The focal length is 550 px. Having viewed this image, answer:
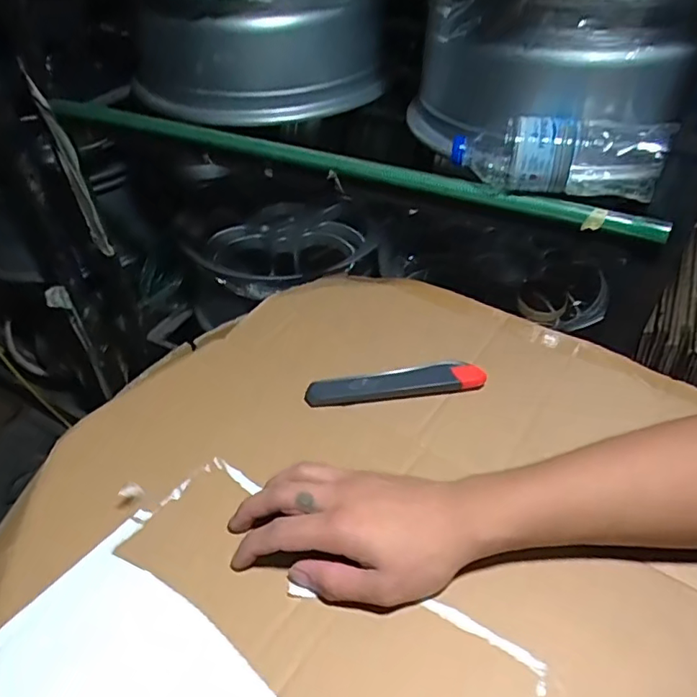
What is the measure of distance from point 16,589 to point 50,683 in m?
0.076

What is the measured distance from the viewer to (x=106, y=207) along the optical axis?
1.386 m

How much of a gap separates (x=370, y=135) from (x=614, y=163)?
1.857 feet

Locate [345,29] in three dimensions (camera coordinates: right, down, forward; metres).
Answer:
(-0.005, -0.485, 0.835)

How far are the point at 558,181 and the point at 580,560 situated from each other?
39.8 cm

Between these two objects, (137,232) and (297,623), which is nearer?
(297,623)

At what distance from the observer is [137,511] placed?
41.2 centimetres

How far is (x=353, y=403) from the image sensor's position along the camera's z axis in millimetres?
498

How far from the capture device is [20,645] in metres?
0.342

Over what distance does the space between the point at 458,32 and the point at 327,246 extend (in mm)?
554

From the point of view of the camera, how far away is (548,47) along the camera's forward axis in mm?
591

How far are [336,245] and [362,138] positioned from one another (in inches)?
8.72

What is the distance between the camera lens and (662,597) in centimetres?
36.2

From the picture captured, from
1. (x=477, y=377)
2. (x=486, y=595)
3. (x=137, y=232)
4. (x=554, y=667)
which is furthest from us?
(x=137, y=232)

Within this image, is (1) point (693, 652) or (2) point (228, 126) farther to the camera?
(2) point (228, 126)

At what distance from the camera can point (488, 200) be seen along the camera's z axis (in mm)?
631

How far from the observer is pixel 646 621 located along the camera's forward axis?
35.2cm

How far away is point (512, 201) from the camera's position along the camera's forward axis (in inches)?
24.41

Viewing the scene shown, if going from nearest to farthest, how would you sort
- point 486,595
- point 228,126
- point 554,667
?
point 554,667 < point 486,595 < point 228,126

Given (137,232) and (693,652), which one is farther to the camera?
(137,232)

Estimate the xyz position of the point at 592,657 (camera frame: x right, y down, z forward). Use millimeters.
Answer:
(149, 188, 335)

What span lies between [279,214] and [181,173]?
0.249 metres

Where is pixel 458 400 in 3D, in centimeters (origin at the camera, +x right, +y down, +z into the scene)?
(10.2, 4.9, 51.2)
